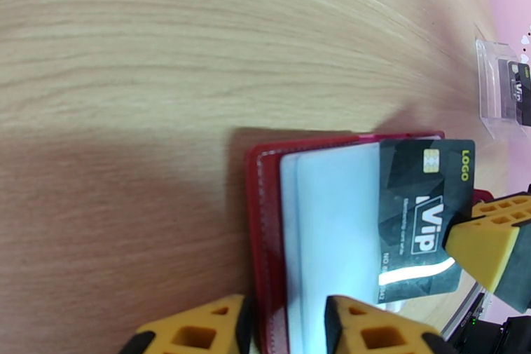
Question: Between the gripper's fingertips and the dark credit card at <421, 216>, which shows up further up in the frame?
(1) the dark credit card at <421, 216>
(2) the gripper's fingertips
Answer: 1

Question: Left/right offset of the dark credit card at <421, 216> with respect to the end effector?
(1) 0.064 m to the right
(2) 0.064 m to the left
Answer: 1

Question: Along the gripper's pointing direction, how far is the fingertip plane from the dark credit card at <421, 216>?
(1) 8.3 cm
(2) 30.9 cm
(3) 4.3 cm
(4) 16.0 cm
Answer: 3

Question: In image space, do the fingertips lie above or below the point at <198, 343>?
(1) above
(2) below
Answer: 1

